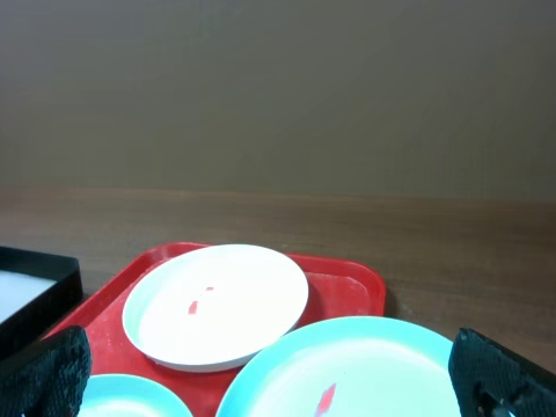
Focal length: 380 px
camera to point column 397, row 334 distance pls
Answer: approximately 31.4 centimeters
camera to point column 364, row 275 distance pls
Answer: approximately 41.2 centimeters
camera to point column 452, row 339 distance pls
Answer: approximately 33.4 centimeters
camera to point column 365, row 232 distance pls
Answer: approximately 51.8 centimeters
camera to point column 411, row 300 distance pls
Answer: approximately 38.5 centimeters
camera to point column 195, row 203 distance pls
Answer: approximately 64.7 centimeters
